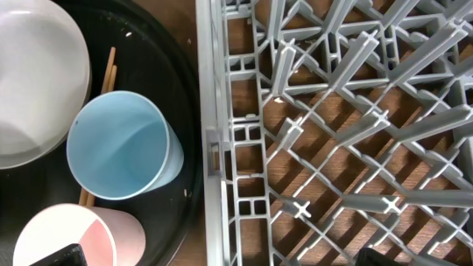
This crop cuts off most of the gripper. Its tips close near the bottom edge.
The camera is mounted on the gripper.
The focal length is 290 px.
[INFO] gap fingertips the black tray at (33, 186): 28 cm
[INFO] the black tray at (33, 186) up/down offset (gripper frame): down: 8 cm
